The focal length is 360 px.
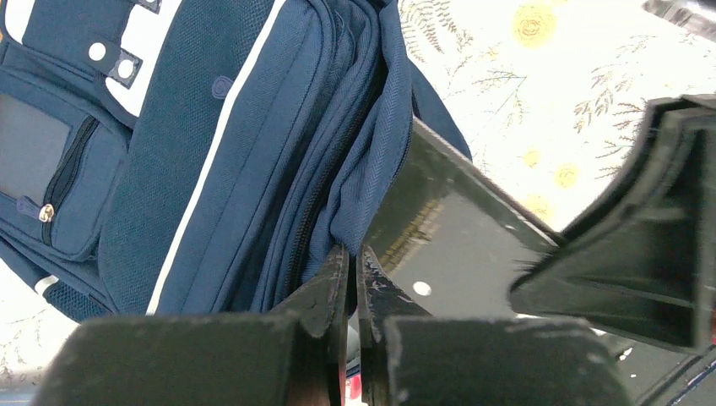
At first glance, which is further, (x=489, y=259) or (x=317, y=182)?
(x=489, y=259)

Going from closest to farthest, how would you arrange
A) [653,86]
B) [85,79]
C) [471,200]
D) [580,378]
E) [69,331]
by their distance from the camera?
1. [580,378]
2. [471,200]
3. [85,79]
4. [653,86]
5. [69,331]

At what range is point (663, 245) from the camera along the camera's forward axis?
0.150 meters

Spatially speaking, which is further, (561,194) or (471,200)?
(561,194)

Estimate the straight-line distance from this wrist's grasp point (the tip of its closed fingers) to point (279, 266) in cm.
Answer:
4.2

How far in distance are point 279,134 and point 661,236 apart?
16.9 cm

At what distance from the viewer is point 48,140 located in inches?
10.24

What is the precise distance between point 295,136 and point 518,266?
0.135 m

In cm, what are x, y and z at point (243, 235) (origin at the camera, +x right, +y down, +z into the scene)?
(-5.8, 1.4, 18.0)

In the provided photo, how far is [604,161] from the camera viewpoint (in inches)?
12.96

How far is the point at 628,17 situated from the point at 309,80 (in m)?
0.326

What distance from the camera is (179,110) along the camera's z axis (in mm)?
202

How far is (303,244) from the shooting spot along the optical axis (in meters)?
0.168

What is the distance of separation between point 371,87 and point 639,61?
30.3 centimetres

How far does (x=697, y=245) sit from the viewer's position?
0.463 ft

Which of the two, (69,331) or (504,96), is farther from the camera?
(69,331)

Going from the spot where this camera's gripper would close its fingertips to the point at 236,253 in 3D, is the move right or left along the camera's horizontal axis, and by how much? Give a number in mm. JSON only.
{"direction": "left", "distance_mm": 60}

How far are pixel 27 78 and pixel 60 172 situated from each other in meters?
0.078

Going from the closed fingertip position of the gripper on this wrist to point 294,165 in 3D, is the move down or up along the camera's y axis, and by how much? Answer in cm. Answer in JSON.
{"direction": "up", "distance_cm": 3.8}

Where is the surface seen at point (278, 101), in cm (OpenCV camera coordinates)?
(-3.8, -4.9, 16.9)

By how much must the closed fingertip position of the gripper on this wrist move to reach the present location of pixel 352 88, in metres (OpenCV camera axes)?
(-0.001, -0.070, 0.008)

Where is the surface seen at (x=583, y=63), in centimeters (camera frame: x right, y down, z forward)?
(20.3, -13.0, 32.5)

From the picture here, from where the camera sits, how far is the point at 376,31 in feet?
0.516

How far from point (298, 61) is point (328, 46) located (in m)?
0.017

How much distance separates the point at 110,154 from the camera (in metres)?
0.243

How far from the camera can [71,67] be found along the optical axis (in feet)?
0.834

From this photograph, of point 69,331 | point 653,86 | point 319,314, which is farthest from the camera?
point 69,331
